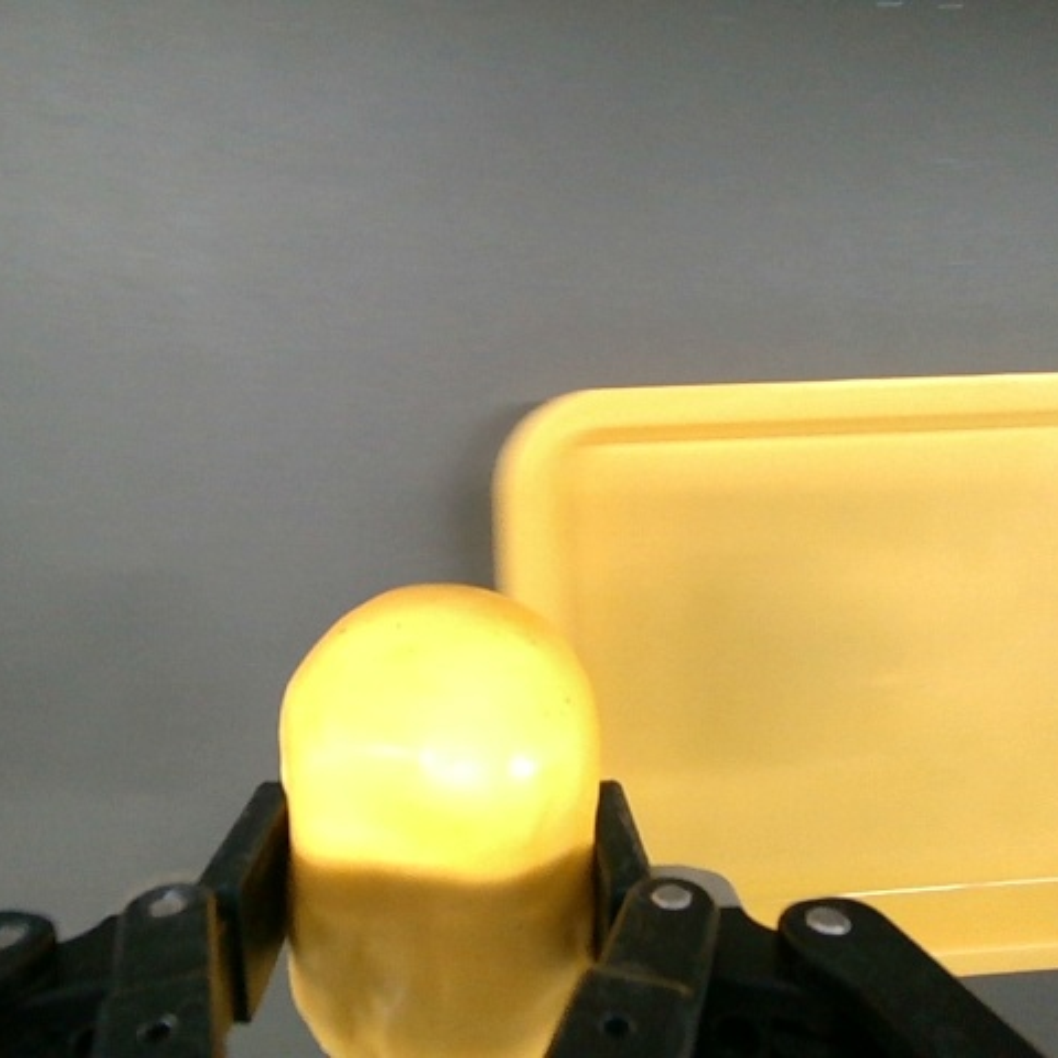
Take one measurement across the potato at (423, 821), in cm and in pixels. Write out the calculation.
True span ≈ 5.3 cm
Edges: (289, 821), (594, 821)
Span in the image = 594 - 289 = 305 px
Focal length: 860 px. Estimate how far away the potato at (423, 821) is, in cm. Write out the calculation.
Depth = focal length × true span / span in the image = 860 × 5.3 / 305 = 14.9 cm
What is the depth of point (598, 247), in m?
0.323
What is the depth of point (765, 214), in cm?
32.4
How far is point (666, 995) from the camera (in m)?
0.088
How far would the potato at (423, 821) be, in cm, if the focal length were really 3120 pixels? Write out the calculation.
Depth = focal length × true span / span in the image = 3120 × 5.3 / 305 = 54.2 cm
